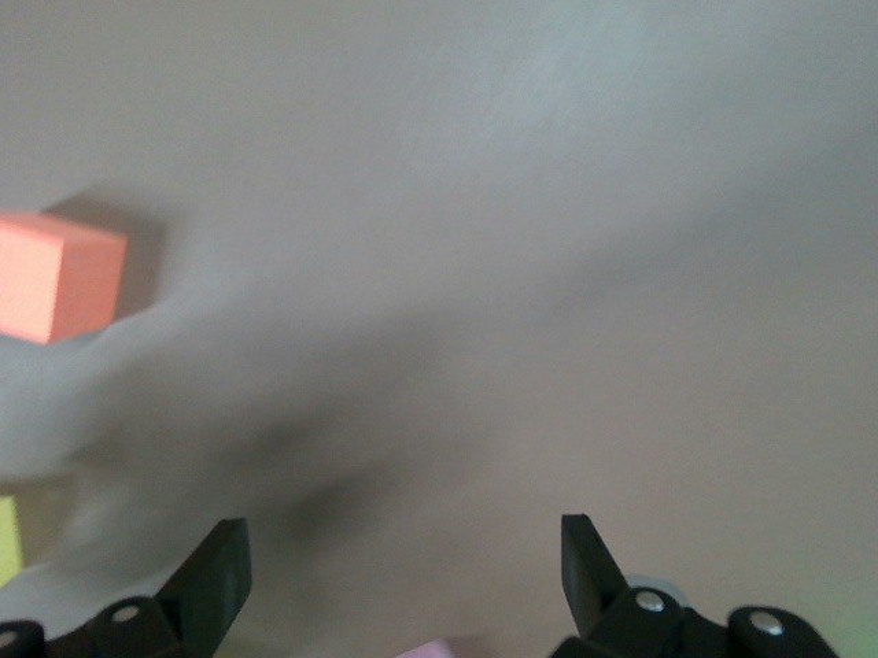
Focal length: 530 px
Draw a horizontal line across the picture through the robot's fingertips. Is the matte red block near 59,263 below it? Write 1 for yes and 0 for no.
0.
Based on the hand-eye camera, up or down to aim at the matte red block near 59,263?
Up.
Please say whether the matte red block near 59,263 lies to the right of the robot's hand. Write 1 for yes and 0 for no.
0
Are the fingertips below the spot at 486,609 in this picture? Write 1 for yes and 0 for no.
0.
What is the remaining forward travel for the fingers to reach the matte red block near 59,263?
13.8 cm.
